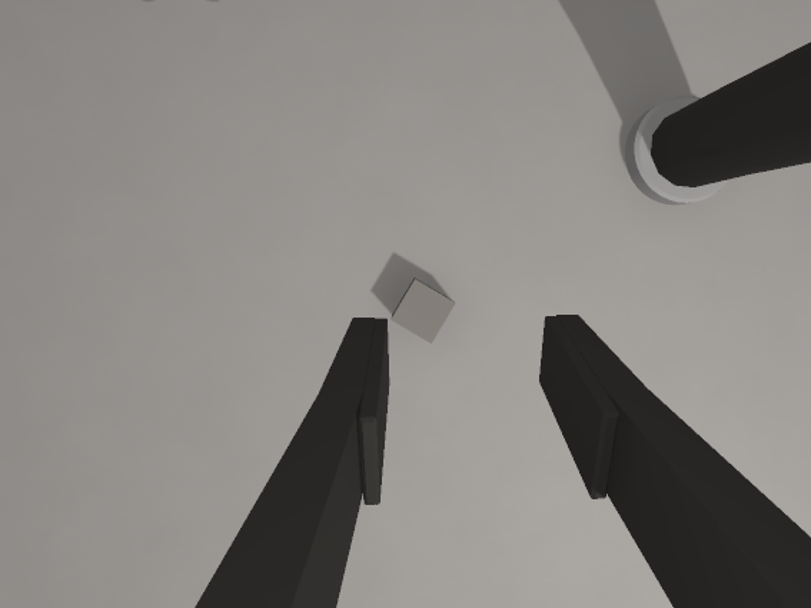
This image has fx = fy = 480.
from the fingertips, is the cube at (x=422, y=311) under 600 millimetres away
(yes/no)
yes
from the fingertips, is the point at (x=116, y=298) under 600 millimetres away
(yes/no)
yes
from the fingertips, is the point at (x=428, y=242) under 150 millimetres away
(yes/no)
no
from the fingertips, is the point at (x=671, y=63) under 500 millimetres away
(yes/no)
yes
